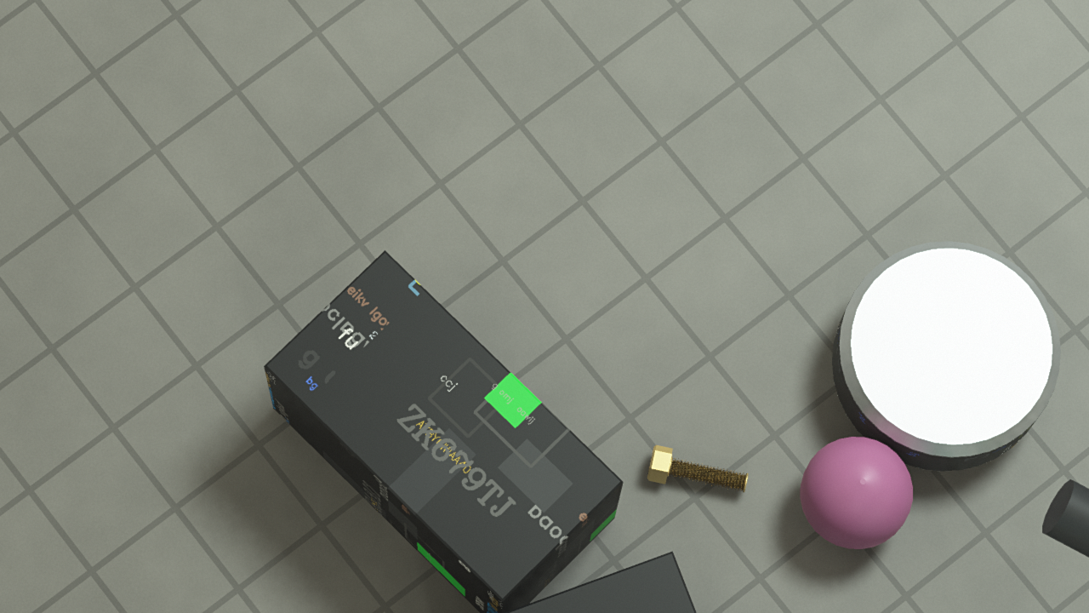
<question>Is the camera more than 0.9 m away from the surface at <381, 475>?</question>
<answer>yes</answer>
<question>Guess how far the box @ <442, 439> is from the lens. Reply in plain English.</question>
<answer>Estimated at 1.26 m.</answer>
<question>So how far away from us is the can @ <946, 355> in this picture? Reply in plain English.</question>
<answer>Roughly 1.32 m from the viewpoint.</answer>
